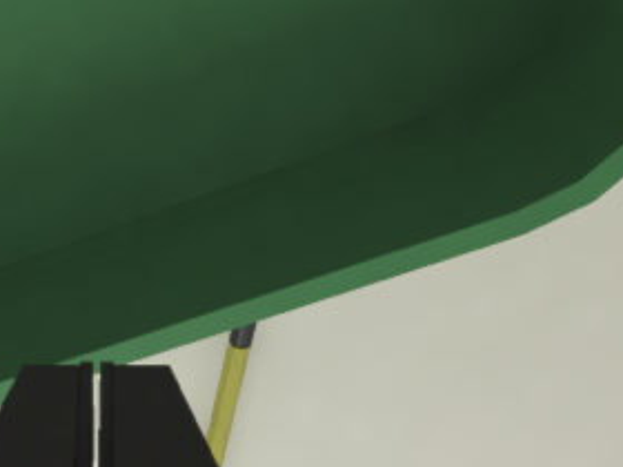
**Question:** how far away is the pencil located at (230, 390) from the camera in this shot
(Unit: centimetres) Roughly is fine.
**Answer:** 33 cm

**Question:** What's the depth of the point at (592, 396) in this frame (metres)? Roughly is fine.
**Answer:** 0.35 m

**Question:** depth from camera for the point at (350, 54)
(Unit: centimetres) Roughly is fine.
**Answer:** 29 cm

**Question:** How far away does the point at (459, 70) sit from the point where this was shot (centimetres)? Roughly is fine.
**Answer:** 29 cm

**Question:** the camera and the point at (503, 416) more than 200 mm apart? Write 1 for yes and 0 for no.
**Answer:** 1

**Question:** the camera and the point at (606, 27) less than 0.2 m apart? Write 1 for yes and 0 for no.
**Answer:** 0

